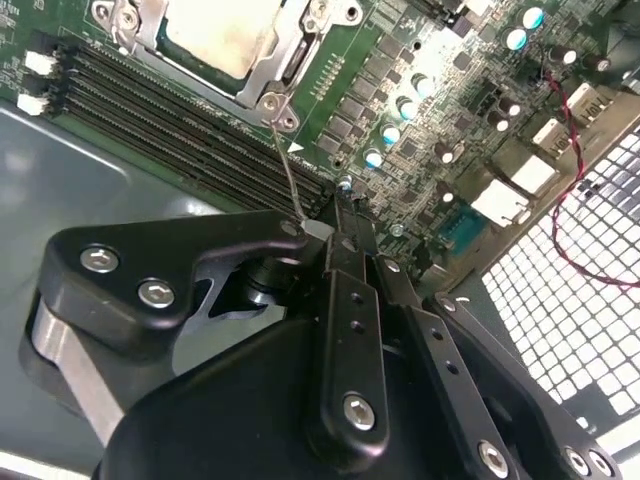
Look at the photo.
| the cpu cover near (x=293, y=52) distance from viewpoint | 17.4 centimeters |
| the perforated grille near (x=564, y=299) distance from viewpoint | 14.9 centimeters |
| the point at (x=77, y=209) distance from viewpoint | 20.7 centimeters |
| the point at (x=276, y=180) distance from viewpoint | 21.1 centimeters |
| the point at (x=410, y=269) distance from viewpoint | 23.9 centimeters |
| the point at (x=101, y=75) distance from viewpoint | 18.5 centimeters |
